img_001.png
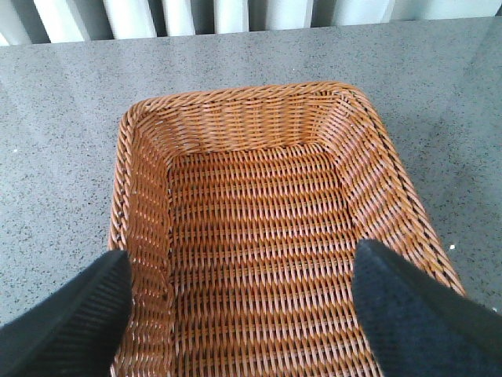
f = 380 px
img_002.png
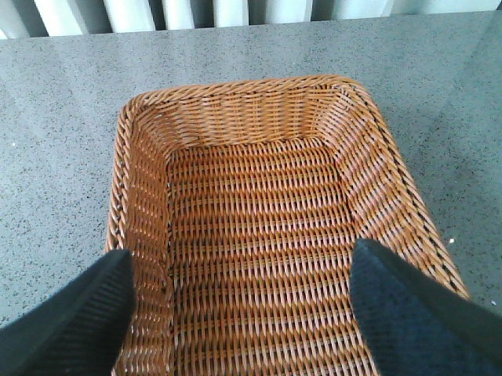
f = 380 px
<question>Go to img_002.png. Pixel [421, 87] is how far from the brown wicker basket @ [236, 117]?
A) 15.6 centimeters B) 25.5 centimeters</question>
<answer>B</answer>
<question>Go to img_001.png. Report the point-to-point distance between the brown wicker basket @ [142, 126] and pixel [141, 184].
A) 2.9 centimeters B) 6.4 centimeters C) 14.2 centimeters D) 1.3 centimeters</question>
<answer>B</answer>
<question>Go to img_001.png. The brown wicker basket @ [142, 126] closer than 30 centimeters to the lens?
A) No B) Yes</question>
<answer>A</answer>
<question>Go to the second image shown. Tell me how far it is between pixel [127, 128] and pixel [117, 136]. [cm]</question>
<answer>1.1 centimeters</answer>
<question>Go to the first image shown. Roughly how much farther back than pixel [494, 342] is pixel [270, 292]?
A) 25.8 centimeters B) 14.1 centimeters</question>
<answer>A</answer>
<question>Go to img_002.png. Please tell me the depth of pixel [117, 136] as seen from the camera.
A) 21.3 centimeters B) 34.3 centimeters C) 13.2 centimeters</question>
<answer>B</answer>
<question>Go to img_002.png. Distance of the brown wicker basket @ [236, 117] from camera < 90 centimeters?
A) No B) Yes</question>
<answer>B</answer>
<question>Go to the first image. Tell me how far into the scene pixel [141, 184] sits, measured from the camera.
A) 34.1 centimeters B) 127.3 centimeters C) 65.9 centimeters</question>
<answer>A</answer>
